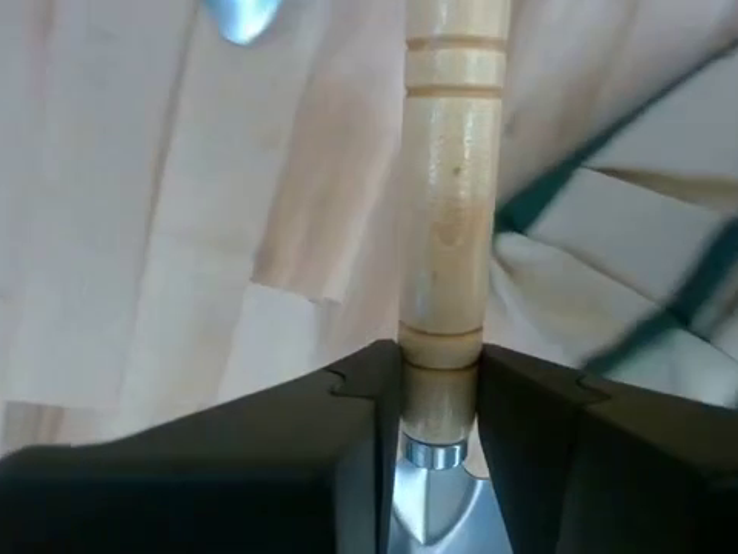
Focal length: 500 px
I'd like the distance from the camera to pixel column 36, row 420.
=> 23.0 cm or so.
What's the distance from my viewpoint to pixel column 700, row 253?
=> It's about 14.5 cm away.
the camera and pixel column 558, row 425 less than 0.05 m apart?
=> Nope.
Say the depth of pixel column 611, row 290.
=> Roughly 16.4 cm.
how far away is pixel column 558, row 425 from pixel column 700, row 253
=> They're about 11.5 cm apart.
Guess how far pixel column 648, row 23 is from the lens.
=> Its depth is about 22.2 cm.
